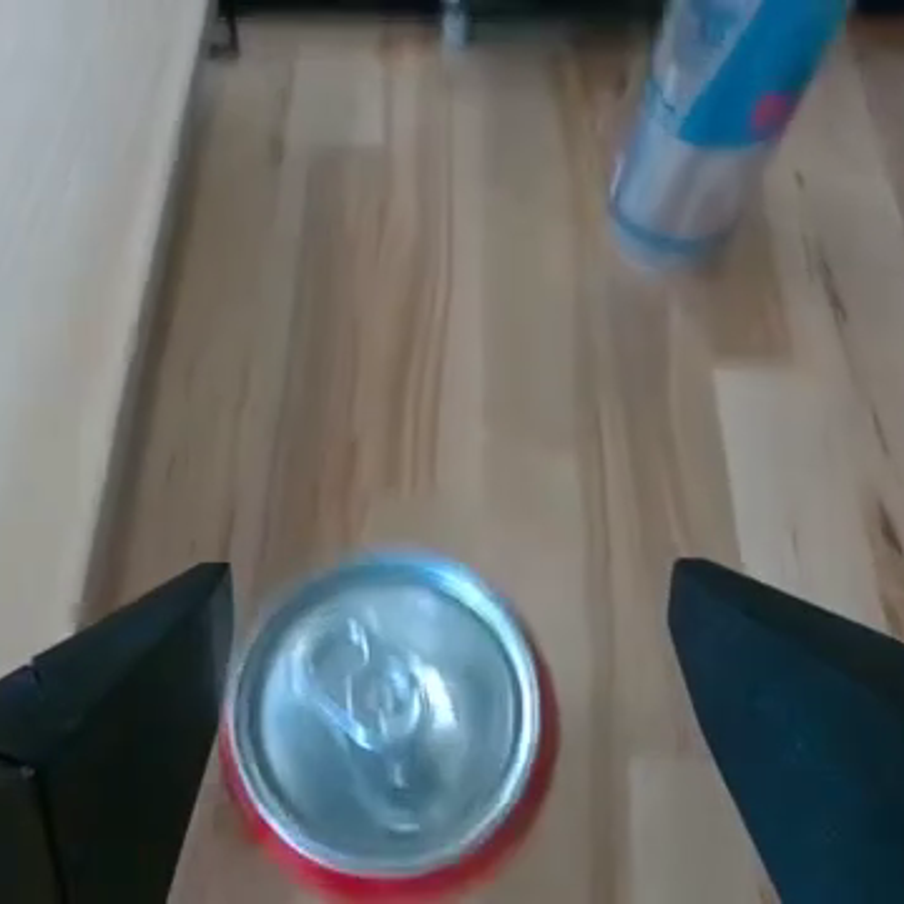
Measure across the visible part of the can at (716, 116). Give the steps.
True span ~ 4.9 cm
Opposite edges: (649, 81), (773, 147)
Apparent span = sqrt((773 - 649)**2 + (147 - 81)**2) = 140 px
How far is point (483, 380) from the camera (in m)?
0.315
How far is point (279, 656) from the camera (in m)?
0.146
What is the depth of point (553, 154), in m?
0.365
